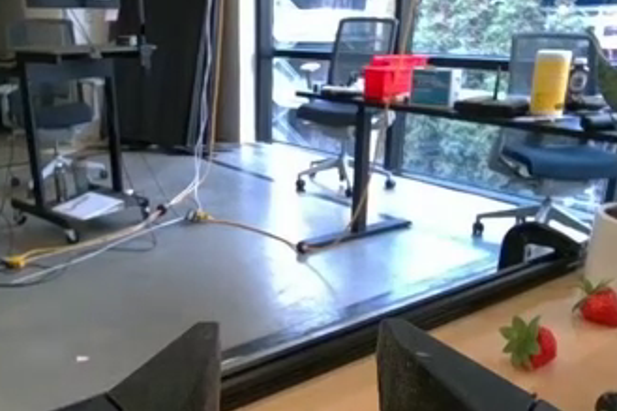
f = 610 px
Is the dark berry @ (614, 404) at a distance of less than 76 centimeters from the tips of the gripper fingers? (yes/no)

yes

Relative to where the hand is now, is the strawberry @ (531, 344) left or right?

right

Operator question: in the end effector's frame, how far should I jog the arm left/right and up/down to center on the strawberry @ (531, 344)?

20.1 centimeters to the right, 16.6 centimeters down

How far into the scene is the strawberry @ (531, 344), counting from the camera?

~45.2 centimeters

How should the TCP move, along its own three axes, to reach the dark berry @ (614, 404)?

22.6 centimeters to the right, 17.3 centimeters down, 23.6 centimeters forward

